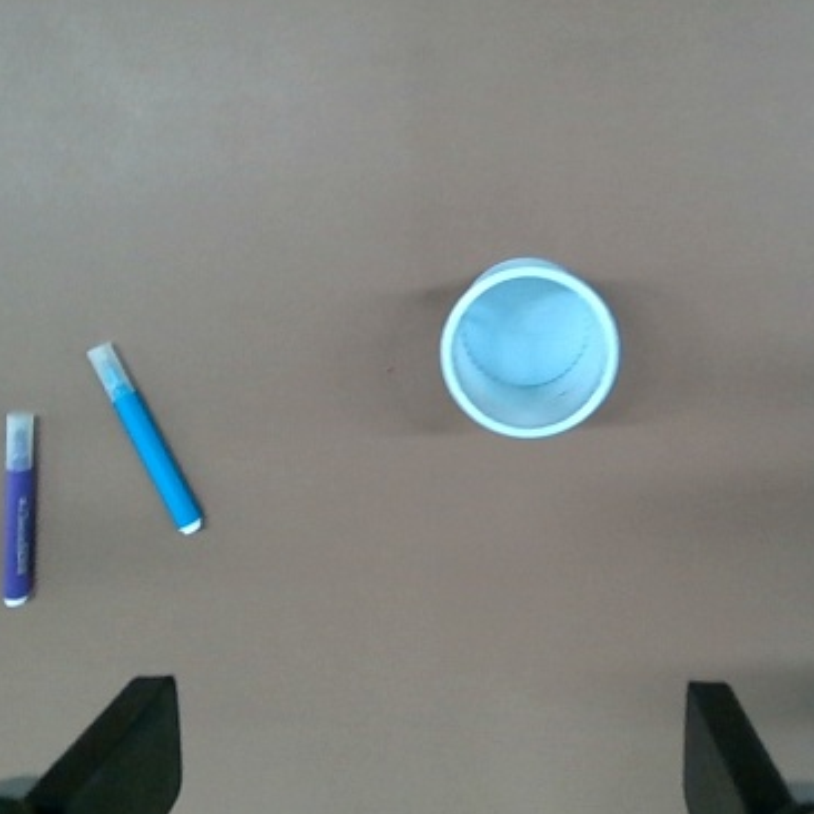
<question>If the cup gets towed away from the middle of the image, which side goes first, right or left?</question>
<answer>right</answer>
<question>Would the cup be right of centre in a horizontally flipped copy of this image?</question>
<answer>no</answer>
